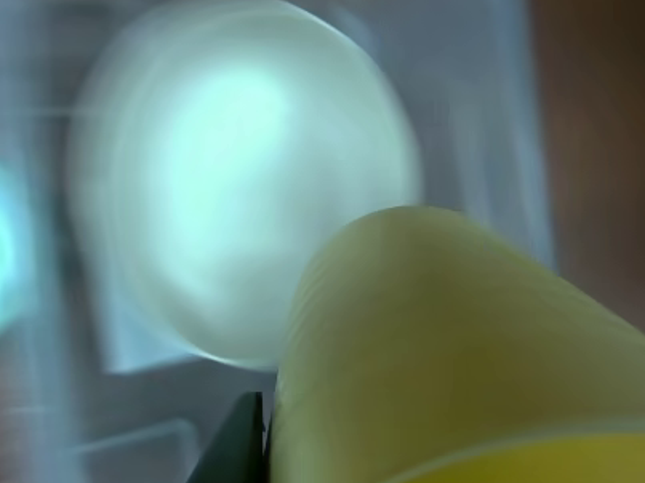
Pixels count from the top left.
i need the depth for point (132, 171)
The camera sees point (132, 171) at a depth of 303 mm.
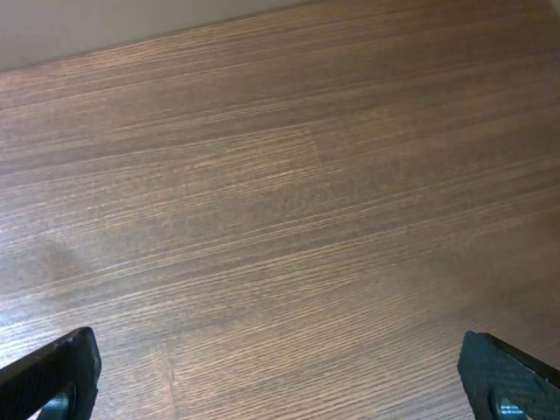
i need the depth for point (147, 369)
The camera sees point (147, 369) at a depth of 292 mm.
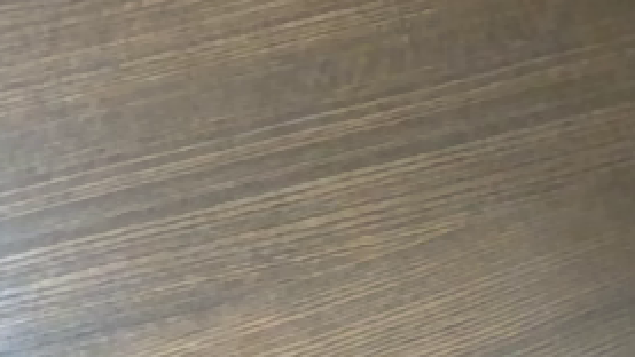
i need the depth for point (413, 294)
The camera sees point (413, 294) at a depth of 319 mm.
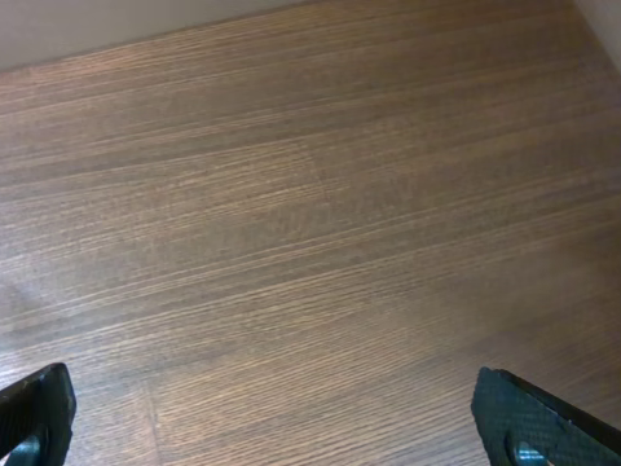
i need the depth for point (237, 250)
The camera sees point (237, 250) at a depth of 328 mm.
